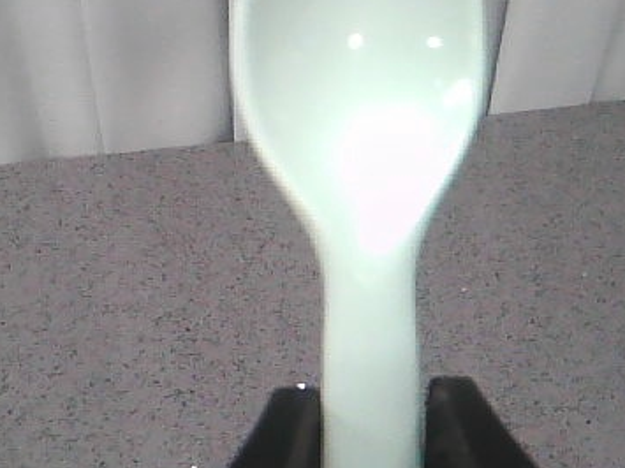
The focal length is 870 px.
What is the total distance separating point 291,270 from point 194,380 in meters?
0.113

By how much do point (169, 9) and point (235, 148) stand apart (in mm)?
128

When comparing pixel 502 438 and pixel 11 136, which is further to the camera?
pixel 11 136

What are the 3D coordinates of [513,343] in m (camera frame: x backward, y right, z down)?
(-0.575, 0.135, 0.074)

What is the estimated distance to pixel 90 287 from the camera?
24.07 inches

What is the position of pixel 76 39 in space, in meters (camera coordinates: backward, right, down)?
(-0.650, -0.172, -0.143)

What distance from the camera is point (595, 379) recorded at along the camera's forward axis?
1.819 feet

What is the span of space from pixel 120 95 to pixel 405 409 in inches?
24.06

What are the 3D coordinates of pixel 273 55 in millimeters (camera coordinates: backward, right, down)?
(-146, -6, -30)

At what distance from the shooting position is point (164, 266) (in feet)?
2.054

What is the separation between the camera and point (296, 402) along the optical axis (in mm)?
108

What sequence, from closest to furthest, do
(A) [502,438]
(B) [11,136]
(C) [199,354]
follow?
(A) [502,438] → (C) [199,354] → (B) [11,136]

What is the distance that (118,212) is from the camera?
668 mm

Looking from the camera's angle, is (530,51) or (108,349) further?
(530,51)

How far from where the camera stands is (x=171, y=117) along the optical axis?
0.708m

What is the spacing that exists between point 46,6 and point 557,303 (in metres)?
0.421

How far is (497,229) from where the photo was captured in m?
0.655

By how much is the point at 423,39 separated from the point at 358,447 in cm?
7.6

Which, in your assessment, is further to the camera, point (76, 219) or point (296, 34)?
point (76, 219)

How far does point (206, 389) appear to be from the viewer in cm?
54.8

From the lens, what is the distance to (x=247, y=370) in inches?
22.05

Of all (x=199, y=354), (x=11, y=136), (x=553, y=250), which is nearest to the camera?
(x=199, y=354)

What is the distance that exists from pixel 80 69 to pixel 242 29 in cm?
55.7
